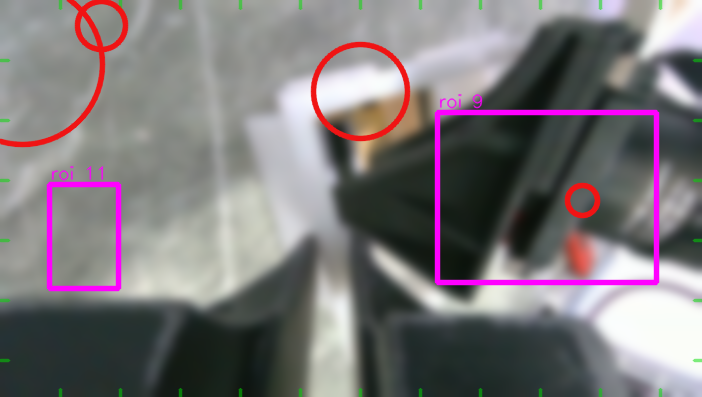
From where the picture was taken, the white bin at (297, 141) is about 12.3 cm away.
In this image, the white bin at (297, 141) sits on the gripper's left.
